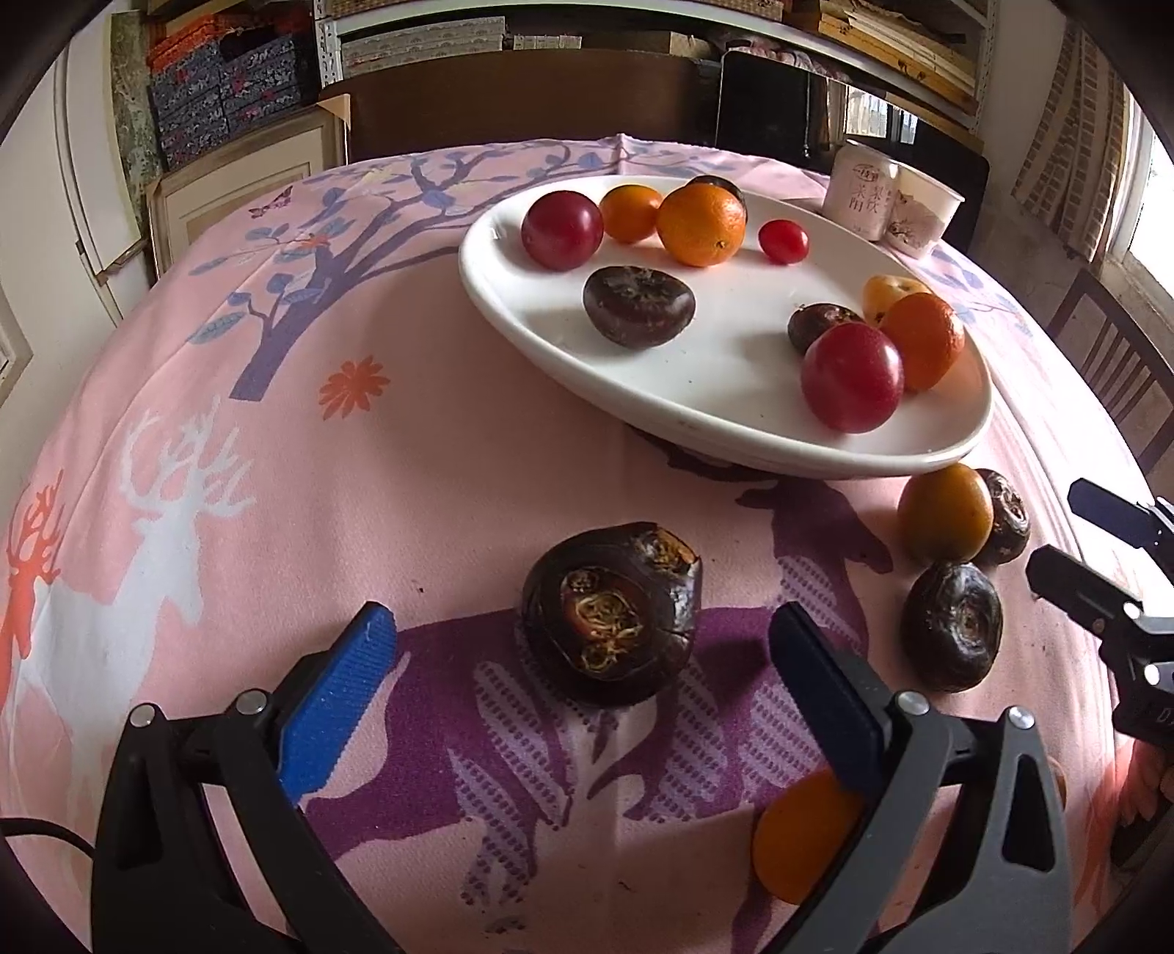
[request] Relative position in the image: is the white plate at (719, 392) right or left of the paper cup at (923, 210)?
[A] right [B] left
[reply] [B]
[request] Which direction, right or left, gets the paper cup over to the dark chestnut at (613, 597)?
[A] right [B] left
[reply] [B]
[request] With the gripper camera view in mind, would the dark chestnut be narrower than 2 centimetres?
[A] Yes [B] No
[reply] [B]
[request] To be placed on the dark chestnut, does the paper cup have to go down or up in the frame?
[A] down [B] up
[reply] [A]
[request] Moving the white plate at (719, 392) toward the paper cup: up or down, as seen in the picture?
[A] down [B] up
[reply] [B]
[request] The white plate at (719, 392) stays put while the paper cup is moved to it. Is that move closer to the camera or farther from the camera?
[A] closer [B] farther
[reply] [A]
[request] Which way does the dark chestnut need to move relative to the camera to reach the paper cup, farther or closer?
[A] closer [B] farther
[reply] [B]
